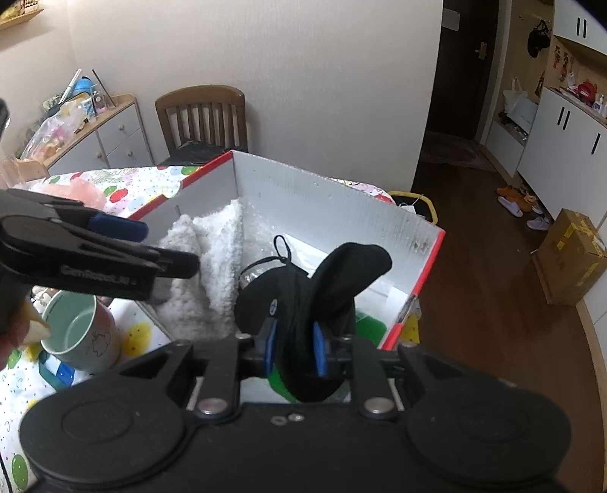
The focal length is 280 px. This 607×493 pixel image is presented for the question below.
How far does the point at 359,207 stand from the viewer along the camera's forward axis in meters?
0.284

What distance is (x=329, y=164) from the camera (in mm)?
1196

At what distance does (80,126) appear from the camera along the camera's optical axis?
0.735 meters

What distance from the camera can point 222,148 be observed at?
41.88 inches

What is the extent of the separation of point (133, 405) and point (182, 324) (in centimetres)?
15.8

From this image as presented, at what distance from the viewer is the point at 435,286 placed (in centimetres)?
122.5

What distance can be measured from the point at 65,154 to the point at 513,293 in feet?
6.790

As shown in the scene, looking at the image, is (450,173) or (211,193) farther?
(450,173)

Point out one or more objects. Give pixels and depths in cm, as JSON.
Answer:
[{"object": "black cap", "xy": [326, 284], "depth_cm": 16.4}]

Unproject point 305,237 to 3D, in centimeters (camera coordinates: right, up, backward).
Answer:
(1.1, 2.7, -36.4)

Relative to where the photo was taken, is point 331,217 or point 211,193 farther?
point 211,193

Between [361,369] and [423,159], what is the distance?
7.663 feet

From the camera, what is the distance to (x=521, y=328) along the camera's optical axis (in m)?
1.026

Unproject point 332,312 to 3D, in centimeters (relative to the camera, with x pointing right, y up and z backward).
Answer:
(2.0, -3.1, -15.9)

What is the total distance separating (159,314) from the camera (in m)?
0.204

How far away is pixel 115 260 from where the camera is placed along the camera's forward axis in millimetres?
109

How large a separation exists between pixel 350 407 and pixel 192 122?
1.298m

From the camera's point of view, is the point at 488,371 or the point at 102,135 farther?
the point at 488,371
